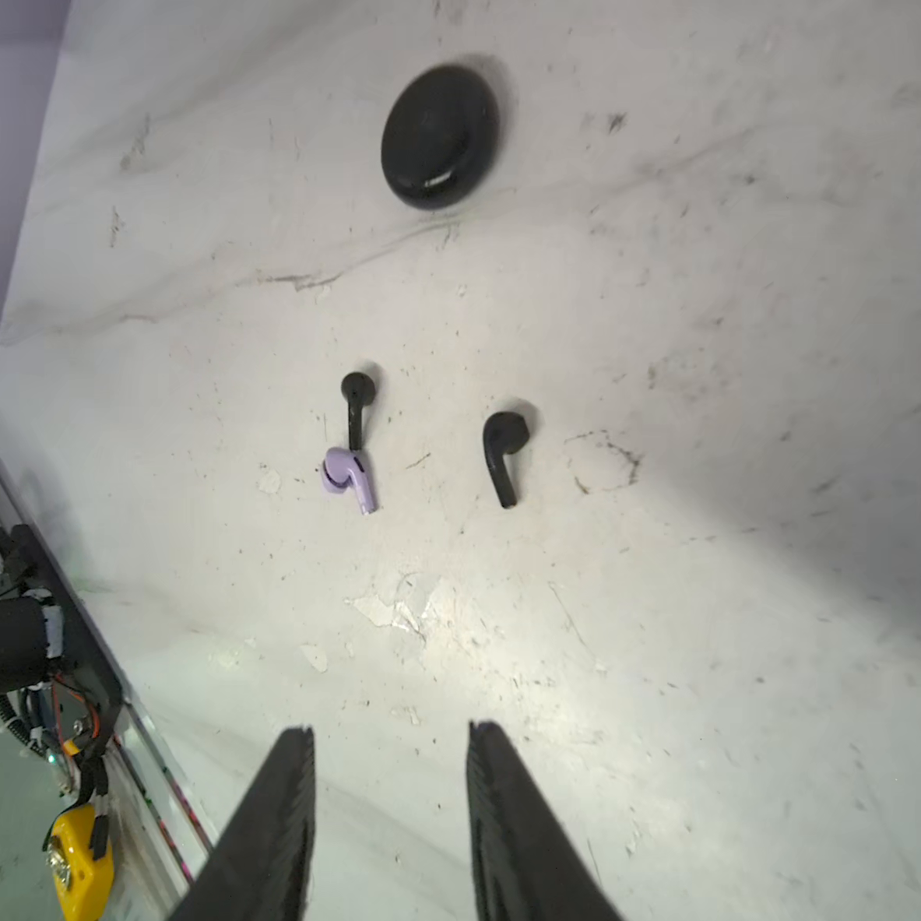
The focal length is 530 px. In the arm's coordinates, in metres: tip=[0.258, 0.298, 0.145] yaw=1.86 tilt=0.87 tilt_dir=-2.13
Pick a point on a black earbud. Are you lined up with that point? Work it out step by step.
Black earbud: pixel (504, 433)
Spot straight below the gripper: (574, 645)
Offset right in the picture: about -0.017 m
Offset up in the picture: about 0.070 m
Picture right, in the arm's axes = (cos(yaw), sin(yaw)) = (cos(1.86), sin(1.86)) = (-0.285, 0.958)
Picture up, in the arm's axes = (-sin(yaw), cos(yaw)) = (-0.958, -0.285)
Move = offset right * picture right + offset up * picture up = -0.017 * (-0.285, 0.958) + 0.070 * (-0.958, -0.285) = (-0.062, -0.036) m
Goal = tip + move = (0.258, 0.298) + (-0.062, -0.036) = (0.196, 0.262) m
Distance to move = sqrt((-0.062)^2 + (-0.036)^2) = 0.072 m
Lined up (within 0.02 m)? 0.072 >= 0.02, so no
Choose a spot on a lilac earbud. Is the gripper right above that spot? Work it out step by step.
Lilac earbud: pixel (343, 472)
Spot straight below the gripper: (574, 645)
Offset right in the picture: about -0.098 m
Offset up in the picture: about 0.061 m
Picture right, in the arm's axes = (cos(yaw), sin(yaw)) = (cos(1.86), sin(1.86)) = (-0.285, 0.958)
Picture up, in the arm's axes = (-sin(yaw), cos(yaw)) = (-0.958, -0.285)
Move = offset right * picture right + offset up * picture up = -0.098 * (-0.285, 0.958) + 0.061 * (-0.958, -0.285) = (-0.031, -0.111) m
Goal = tip + move = (0.258, 0.298) + (-0.031, -0.111) = (0.227, 0.187) m
Distance to move = sqrt((-0.031)^2 + (-0.111)^2) = 0.115 m
Lined up (within 0.02 m)? 0.115 >= 0.02, so no
